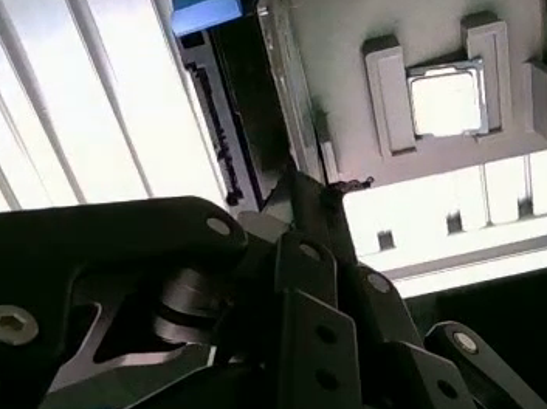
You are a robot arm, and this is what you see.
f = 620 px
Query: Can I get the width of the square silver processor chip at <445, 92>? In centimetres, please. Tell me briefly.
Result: The real width of the square silver processor chip at <445, 92> is roughly 3.4 cm.
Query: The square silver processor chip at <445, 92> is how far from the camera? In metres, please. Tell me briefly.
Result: The range from the camera to the square silver processor chip at <445, 92> is 0.294 m.
